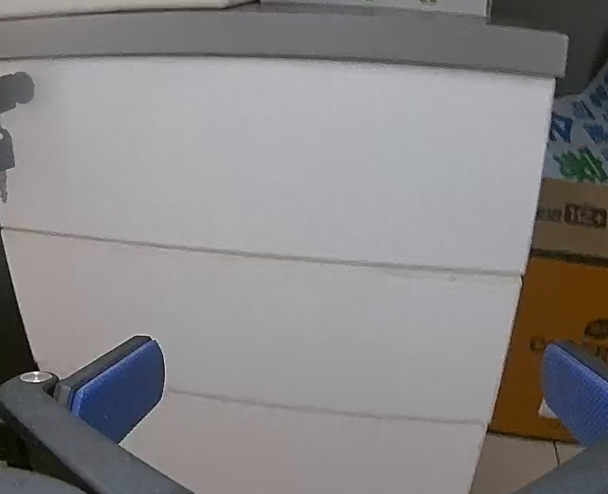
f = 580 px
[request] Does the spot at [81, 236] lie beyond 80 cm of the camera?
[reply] no
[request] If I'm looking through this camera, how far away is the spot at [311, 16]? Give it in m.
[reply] 0.308
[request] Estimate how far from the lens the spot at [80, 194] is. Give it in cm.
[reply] 39.5
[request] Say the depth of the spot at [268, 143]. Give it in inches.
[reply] 13.9
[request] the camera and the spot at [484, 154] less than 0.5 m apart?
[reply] yes
